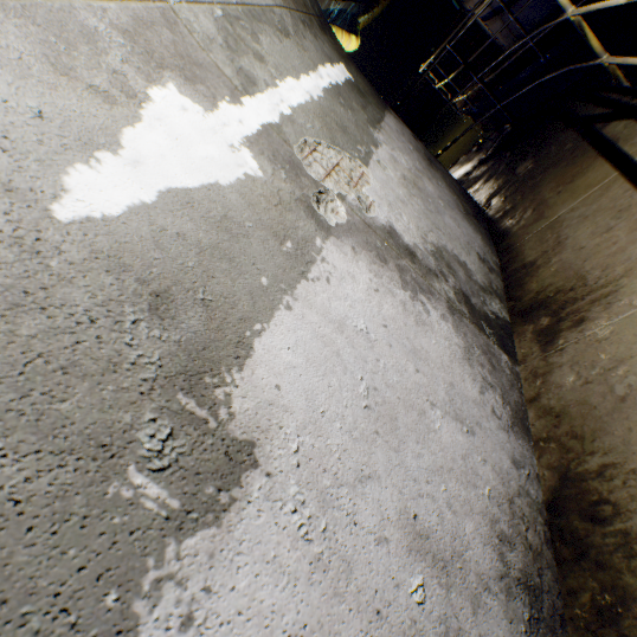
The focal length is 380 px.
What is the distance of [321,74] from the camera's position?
8.01 ft

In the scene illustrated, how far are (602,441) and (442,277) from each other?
102 centimetres

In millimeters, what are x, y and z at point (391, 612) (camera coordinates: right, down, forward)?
(160, 645, 795)

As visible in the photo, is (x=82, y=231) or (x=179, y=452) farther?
(x=82, y=231)

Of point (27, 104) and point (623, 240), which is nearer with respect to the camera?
point (27, 104)

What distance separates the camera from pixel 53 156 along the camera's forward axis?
86 centimetres

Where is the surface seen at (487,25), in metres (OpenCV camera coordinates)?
(3.55, -6.11, 8.05)

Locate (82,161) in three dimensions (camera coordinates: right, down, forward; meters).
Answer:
(-0.53, -0.35, 0.90)

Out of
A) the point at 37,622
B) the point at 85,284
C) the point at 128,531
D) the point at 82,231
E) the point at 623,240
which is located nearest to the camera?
the point at 37,622

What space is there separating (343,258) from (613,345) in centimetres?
127

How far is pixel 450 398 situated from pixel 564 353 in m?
0.83

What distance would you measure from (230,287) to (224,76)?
1.03 m

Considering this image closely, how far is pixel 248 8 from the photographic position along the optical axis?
2019 mm

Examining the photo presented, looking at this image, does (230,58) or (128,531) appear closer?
(128,531)

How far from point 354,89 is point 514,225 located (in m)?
1.65

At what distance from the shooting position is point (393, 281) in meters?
1.64

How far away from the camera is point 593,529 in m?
1.23

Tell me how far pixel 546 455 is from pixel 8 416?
1783 mm

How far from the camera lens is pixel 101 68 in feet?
3.58

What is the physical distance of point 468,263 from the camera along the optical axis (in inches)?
95.3

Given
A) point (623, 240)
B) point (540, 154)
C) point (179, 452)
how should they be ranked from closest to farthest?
point (179, 452) → point (623, 240) → point (540, 154)

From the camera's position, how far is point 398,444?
110 cm

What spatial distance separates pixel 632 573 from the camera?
1070 millimetres
